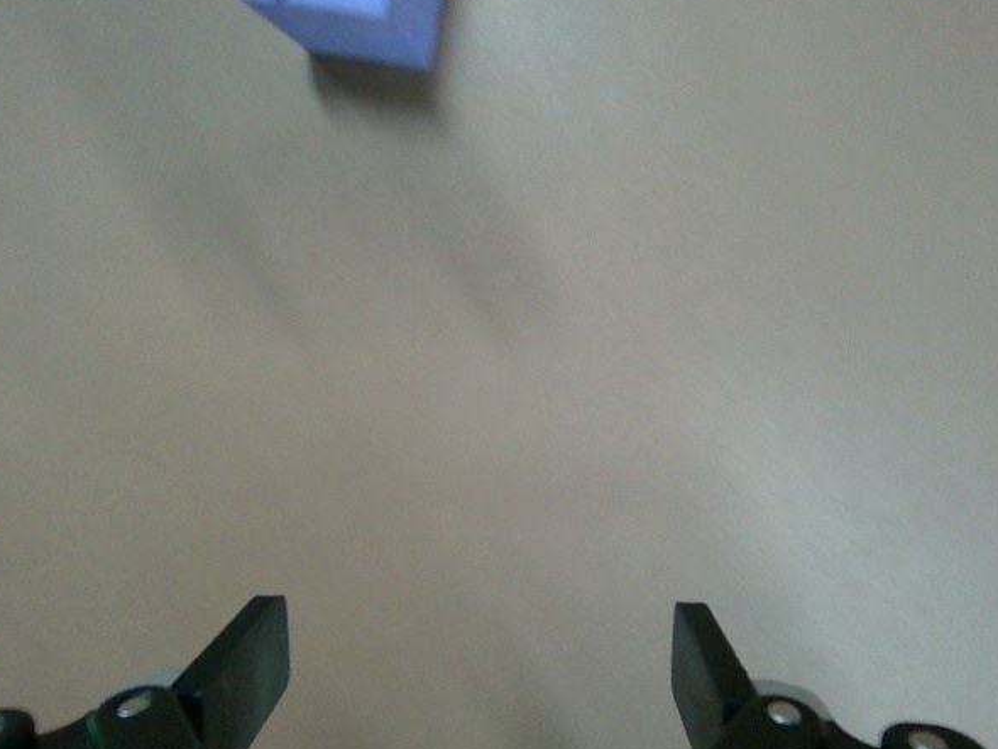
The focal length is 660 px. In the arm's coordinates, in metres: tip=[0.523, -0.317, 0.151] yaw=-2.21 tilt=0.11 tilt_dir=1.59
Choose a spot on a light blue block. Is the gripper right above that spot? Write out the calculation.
Light blue block: at (379, 17)
Spot straight below the gripper: (529, 465)
Gap right in the picture ≈ -0.045 m
Gap up in the picture ≈ 0.183 m
Picture right, in the arm's axes = (cos(yaw), sin(yaw)) = (cos(-2.21), sin(-2.21)) = (-0.597, -0.803)
Picture up, in the arm's axes = (-sin(yaw), cos(yaw)) = (0.803, -0.597)
Move = gap right × picture right + gap up × picture up = -0.045 × (-0.597, -0.803) + 0.183 × (0.803, -0.597) = (0.174, -0.073) m
New position = tip + move = (0.523, -0.317) + (0.174, -0.073) = (0.697, -0.390) m
Length of the move = √(0.174² + (-0.073)²) = 0.189 m
Lined up (within 0.02 m)? 0.189 ≥ 0.02, so no
